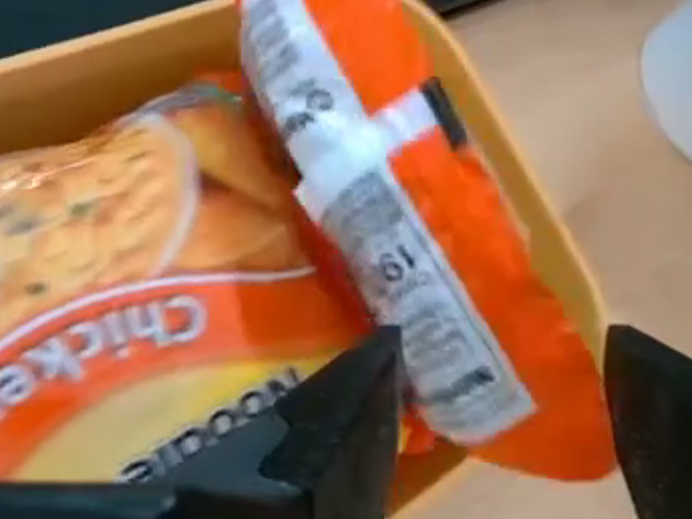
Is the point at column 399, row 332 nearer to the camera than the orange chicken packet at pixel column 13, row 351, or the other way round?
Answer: The point at column 399, row 332.
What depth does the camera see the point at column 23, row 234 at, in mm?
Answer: About 133 mm.
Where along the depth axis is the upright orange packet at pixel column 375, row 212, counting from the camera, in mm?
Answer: About 112 mm.
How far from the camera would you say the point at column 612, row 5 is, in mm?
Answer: About 324 mm.
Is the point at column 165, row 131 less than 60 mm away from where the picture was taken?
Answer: Nope.
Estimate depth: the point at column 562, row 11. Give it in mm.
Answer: About 313 mm.
